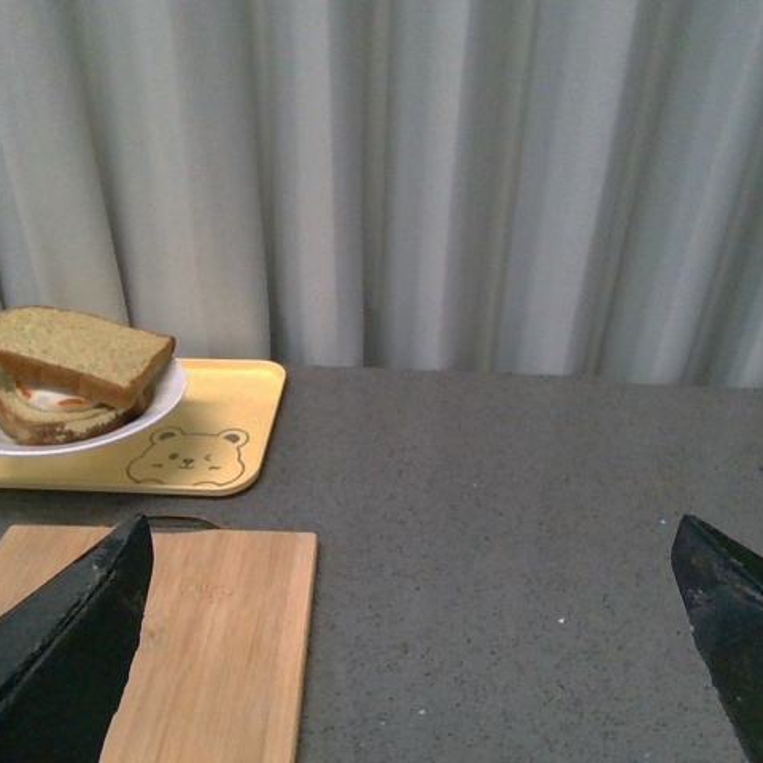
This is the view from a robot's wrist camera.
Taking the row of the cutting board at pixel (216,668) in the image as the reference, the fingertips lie above it.
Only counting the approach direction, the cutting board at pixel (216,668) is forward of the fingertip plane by 6.5 inches.
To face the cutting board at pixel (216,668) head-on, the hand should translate 3.4 inches left and 10.3 inches down.
